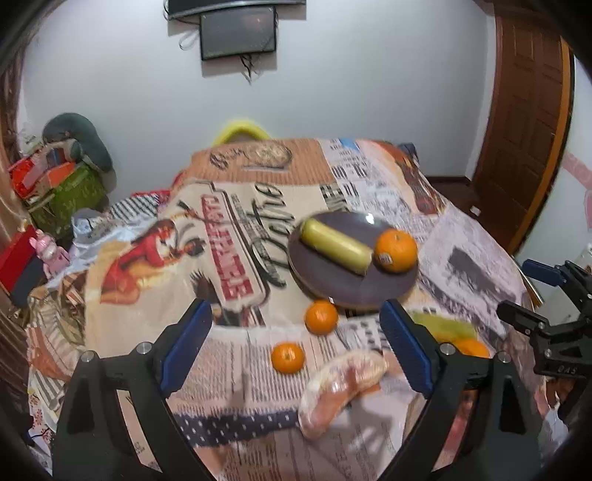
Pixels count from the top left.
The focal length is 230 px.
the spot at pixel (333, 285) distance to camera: 10.9 inches
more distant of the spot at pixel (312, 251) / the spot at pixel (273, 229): The spot at pixel (273, 229)
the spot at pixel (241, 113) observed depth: 44.3 inches
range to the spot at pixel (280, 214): 16.4 inches
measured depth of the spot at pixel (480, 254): 13.1 inches
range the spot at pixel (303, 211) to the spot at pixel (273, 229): 3.3 inches
